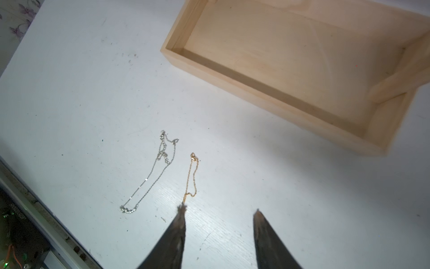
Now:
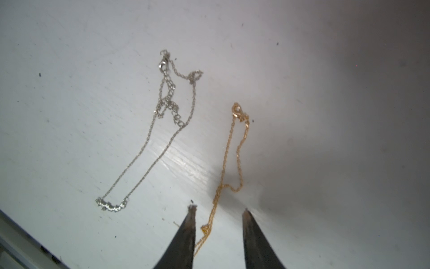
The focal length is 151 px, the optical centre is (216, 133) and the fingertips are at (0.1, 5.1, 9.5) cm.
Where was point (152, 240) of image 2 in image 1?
[148, 231]
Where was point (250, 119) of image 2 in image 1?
[198, 160]
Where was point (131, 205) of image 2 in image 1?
[139, 208]
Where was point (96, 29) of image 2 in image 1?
[133, 121]
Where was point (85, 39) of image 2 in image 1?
[128, 125]
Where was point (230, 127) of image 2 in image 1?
[190, 163]
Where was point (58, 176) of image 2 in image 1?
[100, 194]
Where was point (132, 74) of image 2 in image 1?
[147, 140]
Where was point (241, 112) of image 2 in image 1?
[195, 156]
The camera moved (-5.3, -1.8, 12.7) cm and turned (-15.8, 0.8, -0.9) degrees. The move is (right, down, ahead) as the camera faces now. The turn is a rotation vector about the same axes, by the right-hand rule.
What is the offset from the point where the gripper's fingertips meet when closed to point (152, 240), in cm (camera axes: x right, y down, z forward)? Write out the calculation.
Match in image 1: (148, 231)
Lens distortion: small
Without the rotation = (148, 231) rotated by (15.8, -0.8, 0.9) degrees = (153, 179)
Parallax in y = 179 - 240 = -61 px
Pixels from centre = 179 - 133 = 46 px
Depth = (focal length * move down - pixels from centre * move ahead) / parallax = (151 * (-1.8) - 46 * 12.7) / (-61) = (-271.8 - 584.2) / (-61) = -856 / (-61) = 14.0 cm
Right of the camera ~ -6.0 cm
Down from the camera ~ 9.3 cm
Offset = (right, down, depth) - fingertips = (-6.0, 9.3, 14.0) - (0.1, 5.1, 9.5) = (-6.1, 4.2, 4.5) cm
Would closing now pinch that exact spot? no
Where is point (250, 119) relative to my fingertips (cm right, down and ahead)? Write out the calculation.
Match in image 1: (198, 160)
Lens distortion: small
Without the rotation = (198, 160) rotated by (15.8, -0.8, 0.9) degrees = (196, 118)
Parallax in x = 196 - 250 = -54 px
Pixels from centre = 196 - 216 = -20 px
Depth = (focal length * move right - pixels from centre * move ahead) / parallax = (151 * (-5.3) - (-20) * 12.7) / (-54) = (-800.3 - (-254)) / (-54) = -546.3 / (-54) = 10.1 cm
Right of the camera = (x - centre x) * depth / focal length = (250 - 216) * 10.1 / 151 = 2.3 cm
Down from the camera = (y - centre y) * depth / focal length = (119 - 133) * 10.1 / 151 = -0.9 cm
Offset = (right, down, depth) - fingertips = (2.3, -0.9, 10.1) - (0.1, 5.1, 9.5) = (2.2, -6.0, 0.6) cm
Would closing now pinch that exact spot? no
